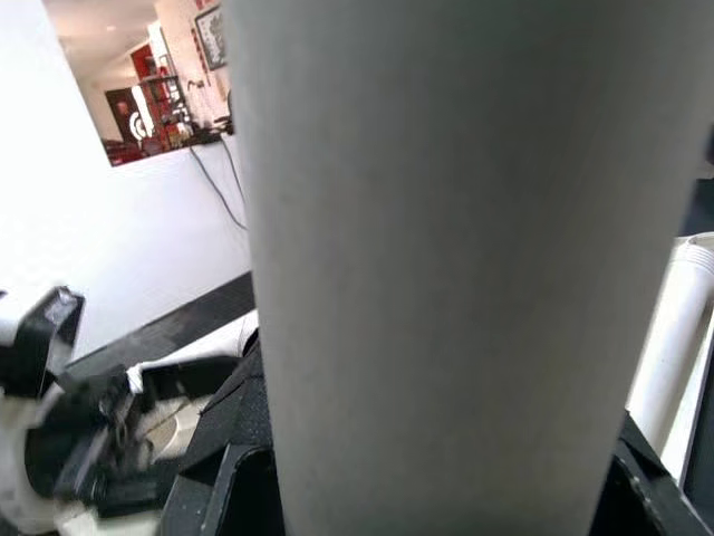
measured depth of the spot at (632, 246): 2 in.
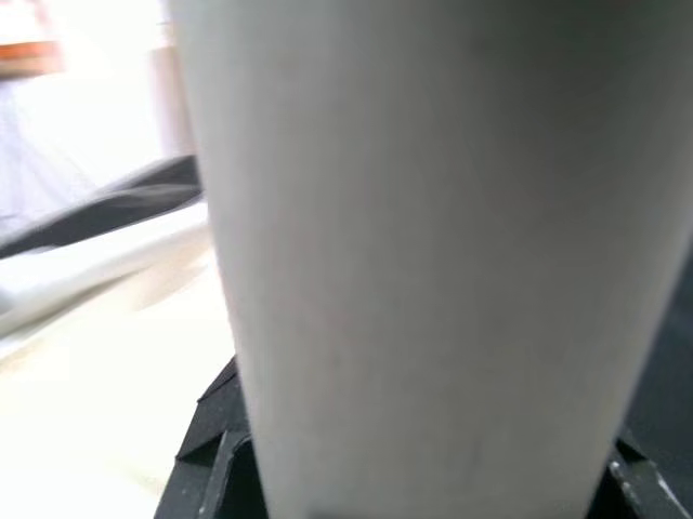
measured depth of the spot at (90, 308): 13 in.
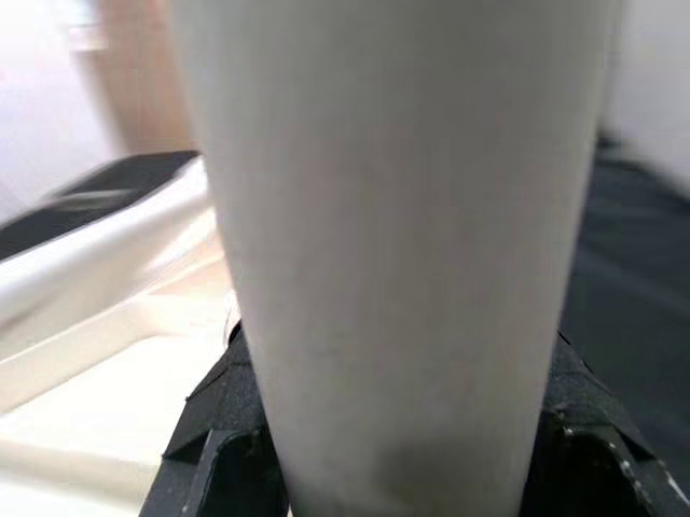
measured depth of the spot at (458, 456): 2 in.
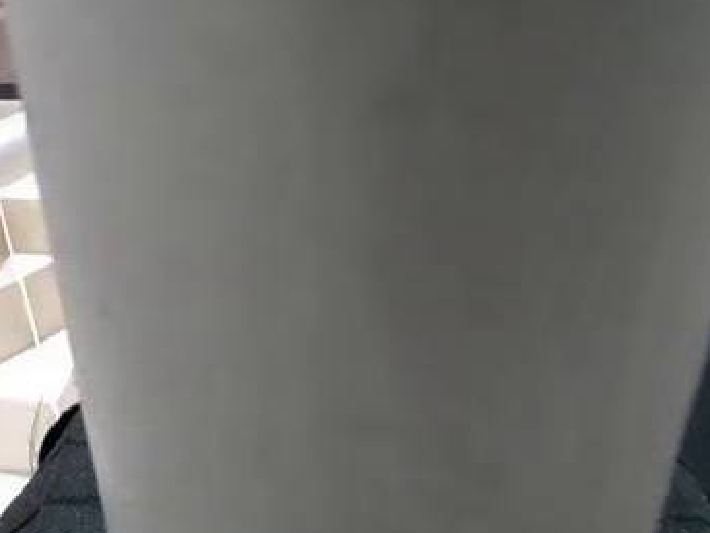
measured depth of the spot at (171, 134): 2 in.
